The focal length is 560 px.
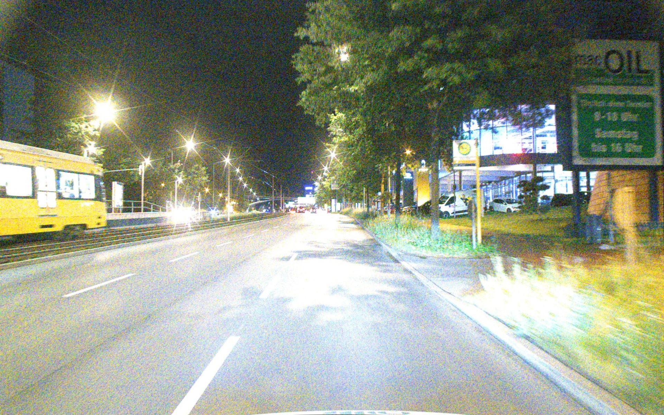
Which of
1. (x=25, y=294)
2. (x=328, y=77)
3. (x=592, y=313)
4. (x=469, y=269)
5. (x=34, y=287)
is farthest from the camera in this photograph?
(x=328, y=77)

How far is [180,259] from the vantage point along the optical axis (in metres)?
16.3

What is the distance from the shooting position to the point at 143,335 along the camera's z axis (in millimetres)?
6672

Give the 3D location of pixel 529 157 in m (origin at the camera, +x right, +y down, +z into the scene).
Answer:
(19.92, -4.62, 57.87)

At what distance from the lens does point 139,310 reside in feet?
27.5

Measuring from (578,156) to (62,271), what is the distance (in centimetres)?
1809

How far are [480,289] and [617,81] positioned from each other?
49.9 ft

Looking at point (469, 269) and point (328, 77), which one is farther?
point (328, 77)

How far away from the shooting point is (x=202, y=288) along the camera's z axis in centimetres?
1055

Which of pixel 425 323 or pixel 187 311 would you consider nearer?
pixel 425 323

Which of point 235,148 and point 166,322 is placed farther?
point 235,148

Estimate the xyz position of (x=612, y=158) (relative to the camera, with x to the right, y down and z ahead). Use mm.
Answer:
(10628, -1681, 21544)

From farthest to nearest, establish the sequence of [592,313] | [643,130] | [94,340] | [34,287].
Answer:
[643,130]
[34,287]
[94,340]
[592,313]

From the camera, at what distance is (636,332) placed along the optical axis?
472 cm

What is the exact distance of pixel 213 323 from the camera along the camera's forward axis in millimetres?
7460

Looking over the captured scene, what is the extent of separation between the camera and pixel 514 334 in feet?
21.1

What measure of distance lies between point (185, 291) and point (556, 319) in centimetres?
673

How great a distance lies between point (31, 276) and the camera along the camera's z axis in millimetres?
12070

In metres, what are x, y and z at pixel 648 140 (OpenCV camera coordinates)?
(12.10, -2.35, 21.74)

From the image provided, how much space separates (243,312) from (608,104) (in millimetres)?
18589

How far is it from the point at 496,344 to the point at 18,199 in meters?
19.9

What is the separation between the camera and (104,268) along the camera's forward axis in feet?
44.8

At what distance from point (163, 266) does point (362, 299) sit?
653cm
